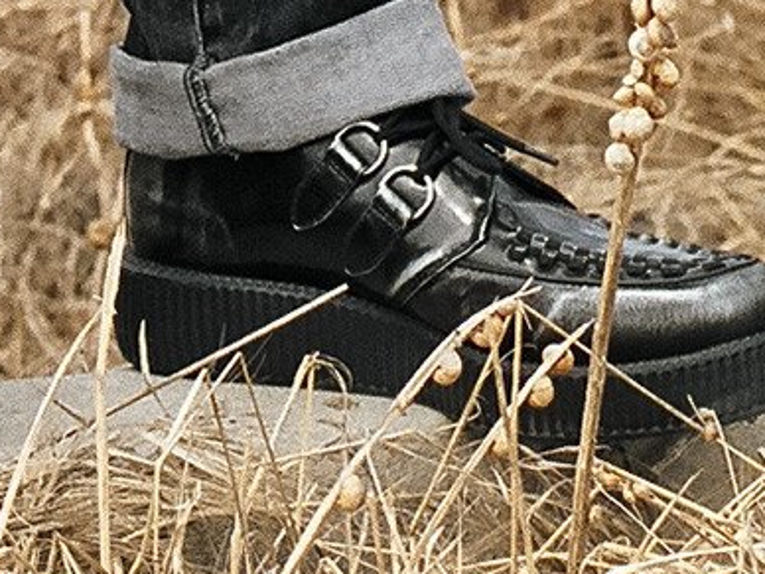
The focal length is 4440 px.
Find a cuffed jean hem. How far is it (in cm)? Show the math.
Pixel: (288, 87)
Opposite edges: (119, 123), (458, 50)
Size in the image = √((458 − 119)² + (123 − 50)²) = 347 px
Actual size ≈ 15.0 cm
Depth = focal length × actual size ÷ size in the image = 4440 × 15.0 ÷ 347 = 191.9 cm
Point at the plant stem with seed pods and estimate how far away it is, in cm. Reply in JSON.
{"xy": [627, 166], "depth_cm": 152.0}
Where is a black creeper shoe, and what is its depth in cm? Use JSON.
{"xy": [436, 275], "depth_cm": 189.9}
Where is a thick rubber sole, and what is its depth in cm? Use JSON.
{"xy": [407, 346], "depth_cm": 191.6}
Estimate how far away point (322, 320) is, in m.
1.940
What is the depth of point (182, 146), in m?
1.937
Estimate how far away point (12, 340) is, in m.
2.433
